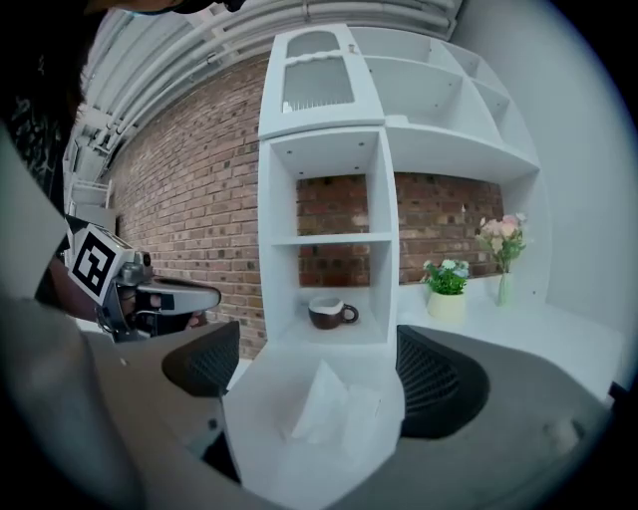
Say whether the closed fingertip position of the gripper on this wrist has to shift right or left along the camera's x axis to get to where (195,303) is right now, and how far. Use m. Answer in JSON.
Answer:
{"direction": "left", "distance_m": 0.140}

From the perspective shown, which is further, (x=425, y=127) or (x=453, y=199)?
(x=453, y=199)

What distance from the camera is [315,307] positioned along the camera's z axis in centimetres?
37.4

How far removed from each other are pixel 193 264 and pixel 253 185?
1.844 feet

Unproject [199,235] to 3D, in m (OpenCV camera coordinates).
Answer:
(-0.639, -0.094, 0.704)

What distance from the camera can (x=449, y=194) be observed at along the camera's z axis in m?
0.53

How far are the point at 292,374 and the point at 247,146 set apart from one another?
36.16 inches

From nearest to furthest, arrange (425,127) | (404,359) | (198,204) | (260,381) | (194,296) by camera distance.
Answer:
(404,359) → (194,296) → (260,381) → (425,127) → (198,204)

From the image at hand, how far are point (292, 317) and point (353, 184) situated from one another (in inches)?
21.60

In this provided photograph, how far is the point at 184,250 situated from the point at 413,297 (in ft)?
3.85

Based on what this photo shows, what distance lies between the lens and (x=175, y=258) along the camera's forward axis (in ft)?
2.44

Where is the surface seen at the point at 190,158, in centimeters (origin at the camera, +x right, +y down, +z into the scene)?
(-79.3, -59.4, 69.4)

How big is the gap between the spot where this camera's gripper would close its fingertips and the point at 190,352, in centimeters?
7.8

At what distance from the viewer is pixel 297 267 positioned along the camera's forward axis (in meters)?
0.53

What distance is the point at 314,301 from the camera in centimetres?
41.5

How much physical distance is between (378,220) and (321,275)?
0.34m

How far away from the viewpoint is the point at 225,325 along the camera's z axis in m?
0.07

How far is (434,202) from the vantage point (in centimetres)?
54.0

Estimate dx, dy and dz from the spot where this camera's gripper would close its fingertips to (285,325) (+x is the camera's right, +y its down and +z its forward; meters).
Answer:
(-0.078, 0.146, 0.280)

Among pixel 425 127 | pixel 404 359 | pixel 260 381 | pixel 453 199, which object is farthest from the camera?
pixel 453 199

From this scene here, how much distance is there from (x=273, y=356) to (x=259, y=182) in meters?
0.39

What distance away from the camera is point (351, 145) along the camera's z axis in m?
0.33

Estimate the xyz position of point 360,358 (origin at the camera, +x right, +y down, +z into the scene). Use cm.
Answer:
(9.1, 22.0, 27.1)

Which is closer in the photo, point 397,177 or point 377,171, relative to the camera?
point 377,171

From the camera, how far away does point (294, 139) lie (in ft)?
0.99

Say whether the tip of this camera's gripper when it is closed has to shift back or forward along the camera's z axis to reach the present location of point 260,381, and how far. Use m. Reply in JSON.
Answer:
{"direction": "forward", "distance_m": 0.108}

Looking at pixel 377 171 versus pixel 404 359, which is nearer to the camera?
pixel 404 359
